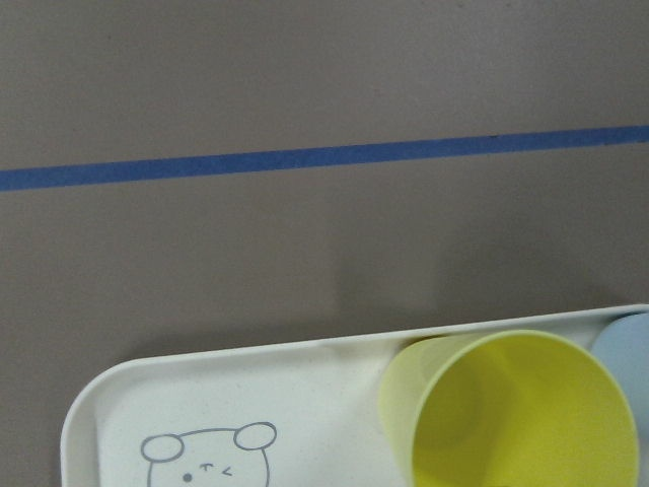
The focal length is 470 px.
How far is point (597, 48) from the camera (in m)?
0.266
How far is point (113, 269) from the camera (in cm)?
22.0
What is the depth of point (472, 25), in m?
0.258
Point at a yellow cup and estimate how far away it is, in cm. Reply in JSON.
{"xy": [517, 408], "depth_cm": 20.9}
